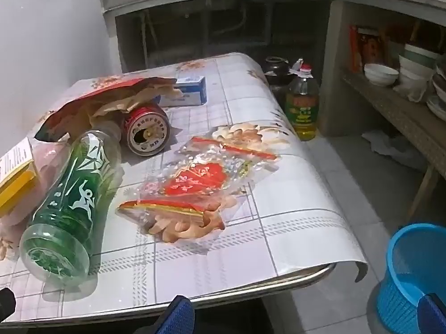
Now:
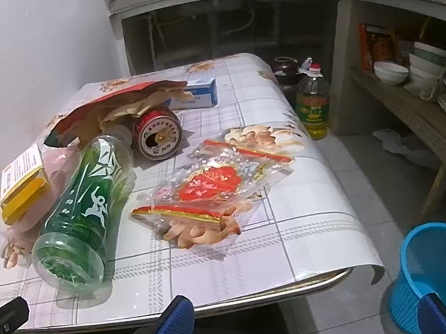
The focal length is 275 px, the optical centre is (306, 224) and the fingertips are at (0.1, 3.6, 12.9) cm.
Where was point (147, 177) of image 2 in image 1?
[135, 173]
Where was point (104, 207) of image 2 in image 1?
[91, 201]
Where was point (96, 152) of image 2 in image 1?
[85, 146]
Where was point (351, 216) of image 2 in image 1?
[335, 214]
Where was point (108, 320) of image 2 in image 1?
[93, 313]
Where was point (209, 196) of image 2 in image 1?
[194, 191]
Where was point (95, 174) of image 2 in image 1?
[83, 168]
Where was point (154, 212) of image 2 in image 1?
[140, 206]
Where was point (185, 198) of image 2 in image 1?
[170, 193]
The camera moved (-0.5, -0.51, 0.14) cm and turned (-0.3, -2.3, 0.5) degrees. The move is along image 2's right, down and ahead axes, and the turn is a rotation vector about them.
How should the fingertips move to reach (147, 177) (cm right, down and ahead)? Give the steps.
Match in image 1: (135, 173)
Lens distortion: too large to triangulate
Estimated depth ≈ 28.9 cm
Right of the camera ≈ -19.2 cm
Down from the camera ≈ -5.6 cm
Offset = (right, down, depth) - fingertips = (-19.2, -5.6, 28.9) - (0.1, 3.6, 12.9) = (-19.3, -9.2, 16.0) cm
Between the fingers? no
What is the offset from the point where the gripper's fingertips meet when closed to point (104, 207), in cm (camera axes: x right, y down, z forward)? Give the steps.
Match in image 1: (91, 201)
Lens distortion: too large to triangulate
Estimated depth ≈ 19.1 cm
Right of the camera ≈ -17.6 cm
Down from the camera ≈ -1.4 cm
Offset = (right, down, depth) - fingertips = (-17.6, -1.4, 19.1) - (0.1, 3.6, 12.9) = (-17.7, -5.0, 6.2) cm
Between the fingers? no
